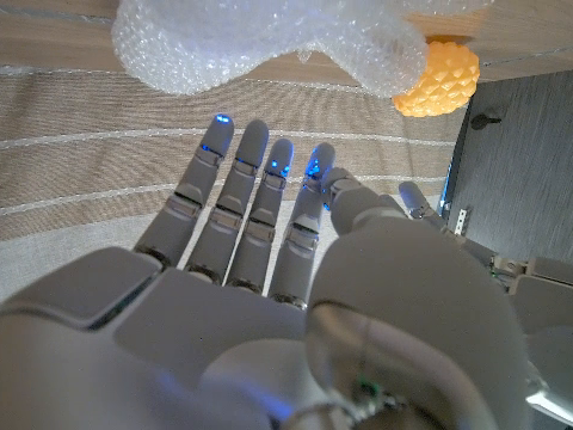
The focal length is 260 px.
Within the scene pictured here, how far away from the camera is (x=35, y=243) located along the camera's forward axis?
492 millimetres

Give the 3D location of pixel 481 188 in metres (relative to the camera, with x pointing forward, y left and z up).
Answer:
(1.886, -1.284, 0.161)

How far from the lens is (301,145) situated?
70.2cm

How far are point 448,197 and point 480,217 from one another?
23.9cm

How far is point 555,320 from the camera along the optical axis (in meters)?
0.174

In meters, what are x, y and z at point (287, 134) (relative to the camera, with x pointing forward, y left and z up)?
(0.676, 0.002, 0.186)

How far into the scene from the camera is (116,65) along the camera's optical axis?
1.408 feet

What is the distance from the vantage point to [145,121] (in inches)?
20.72

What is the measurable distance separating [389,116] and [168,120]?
1.988 feet

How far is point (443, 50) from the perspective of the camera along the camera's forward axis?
34.8cm

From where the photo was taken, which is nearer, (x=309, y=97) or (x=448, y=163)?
(x=309, y=97)

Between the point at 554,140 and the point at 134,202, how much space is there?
207.6 centimetres

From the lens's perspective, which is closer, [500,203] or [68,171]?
[68,171]

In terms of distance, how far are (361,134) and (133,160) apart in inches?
23.30

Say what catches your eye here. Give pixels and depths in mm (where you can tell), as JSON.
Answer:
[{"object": "ball", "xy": [437, 73], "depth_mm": 347}, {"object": "wrap", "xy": [260, 43]}]

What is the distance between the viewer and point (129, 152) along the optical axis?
1.736 feet

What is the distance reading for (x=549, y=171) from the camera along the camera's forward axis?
1599mm

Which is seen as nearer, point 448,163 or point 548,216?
point 448,163
